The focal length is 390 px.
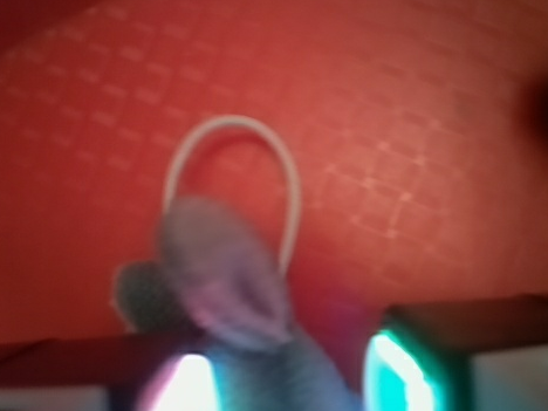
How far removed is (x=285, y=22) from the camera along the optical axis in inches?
3.07

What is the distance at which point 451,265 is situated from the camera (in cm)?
7.3

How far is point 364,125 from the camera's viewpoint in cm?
7.6

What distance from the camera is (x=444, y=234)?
0.242 feet

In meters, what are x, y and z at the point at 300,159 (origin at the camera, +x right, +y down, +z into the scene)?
(0.005, -0.009, 0.077)

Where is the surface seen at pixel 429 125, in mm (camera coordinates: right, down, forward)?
(30, -16, 75)

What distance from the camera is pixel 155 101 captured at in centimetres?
7.9

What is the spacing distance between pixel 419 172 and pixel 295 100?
28 mm

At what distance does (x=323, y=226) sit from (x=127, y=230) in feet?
0.129

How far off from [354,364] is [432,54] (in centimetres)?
6.3

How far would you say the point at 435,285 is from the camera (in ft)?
0.241

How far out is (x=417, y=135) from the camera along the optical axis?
0.246 feet

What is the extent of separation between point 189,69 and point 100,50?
0.063 ft

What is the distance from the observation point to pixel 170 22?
79mm

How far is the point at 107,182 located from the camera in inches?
3.11

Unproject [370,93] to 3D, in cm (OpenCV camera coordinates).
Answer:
(1.9, -2.2, 7.6)

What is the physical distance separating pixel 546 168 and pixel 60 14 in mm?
104
